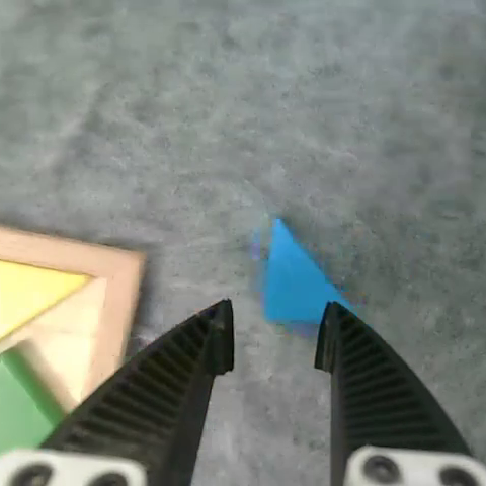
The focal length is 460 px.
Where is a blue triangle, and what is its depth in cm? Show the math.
Pixel: (291, 278)
Opposite edges: (263, 301), (313, 261)
Size in pixels = √((313 - 263)² + (301 - 261)²) = 64 px
Physical size ≈ 2.2 cm
Depth = focal length · physical size / size in pixels = 460 · 2.2 / 64 = 15.8 cm
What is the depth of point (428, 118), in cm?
16.4
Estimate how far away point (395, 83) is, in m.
0.162
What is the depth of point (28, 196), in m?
0.155
